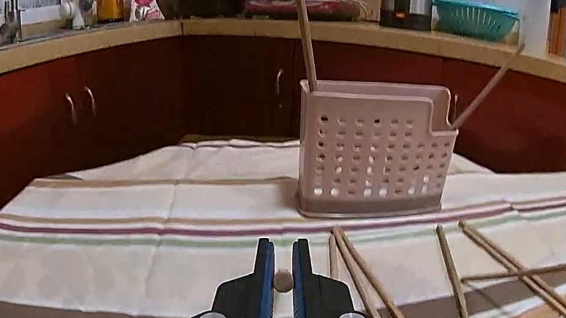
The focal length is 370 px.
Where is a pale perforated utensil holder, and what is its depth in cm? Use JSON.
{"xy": [377, 145], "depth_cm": 38.2}
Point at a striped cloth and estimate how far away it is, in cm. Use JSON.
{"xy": [116, 253], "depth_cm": 33.8}
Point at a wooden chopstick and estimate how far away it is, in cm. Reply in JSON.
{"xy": [537, 287], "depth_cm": 29.0}
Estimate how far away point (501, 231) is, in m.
0.382
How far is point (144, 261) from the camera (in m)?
0.330
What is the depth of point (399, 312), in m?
0.274
